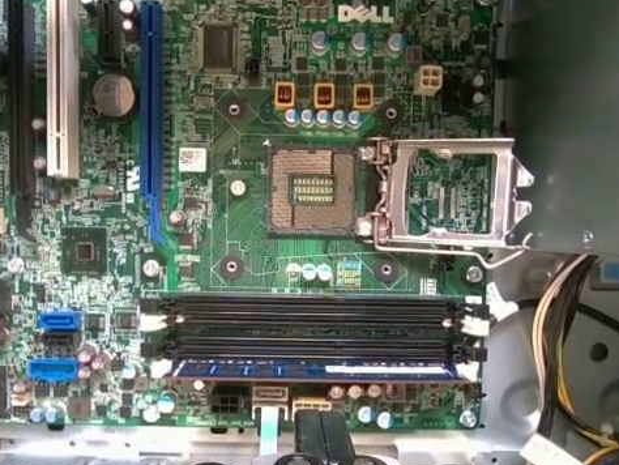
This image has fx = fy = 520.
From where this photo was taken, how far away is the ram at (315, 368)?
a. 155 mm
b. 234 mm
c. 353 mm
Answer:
b
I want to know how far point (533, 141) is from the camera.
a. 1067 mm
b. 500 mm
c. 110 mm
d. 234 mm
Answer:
d
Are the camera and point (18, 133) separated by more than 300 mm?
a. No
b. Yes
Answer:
a
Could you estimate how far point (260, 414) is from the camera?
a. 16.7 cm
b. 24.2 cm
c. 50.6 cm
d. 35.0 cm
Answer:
b
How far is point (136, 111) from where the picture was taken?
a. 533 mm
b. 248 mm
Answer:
b
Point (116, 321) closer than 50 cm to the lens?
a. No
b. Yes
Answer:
b
